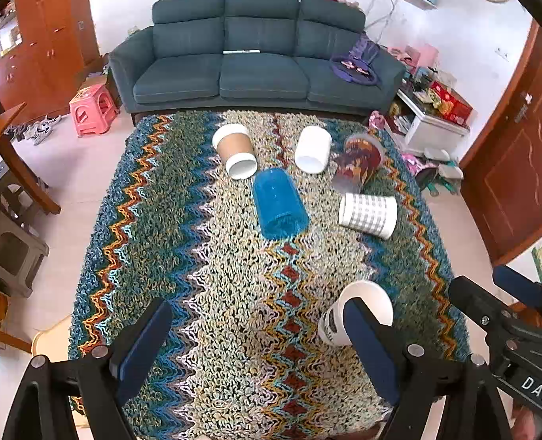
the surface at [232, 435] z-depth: 20 cm.
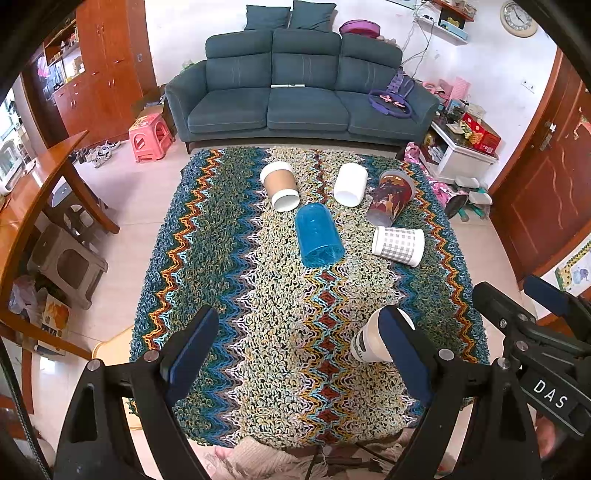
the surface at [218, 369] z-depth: 28 cm.
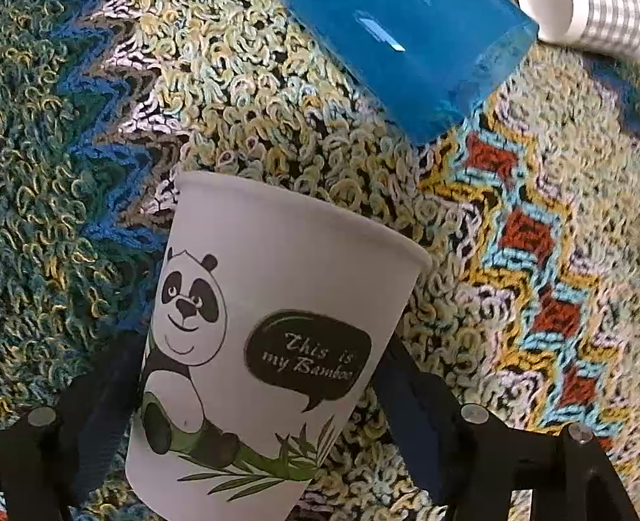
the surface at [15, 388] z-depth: 11 cm.
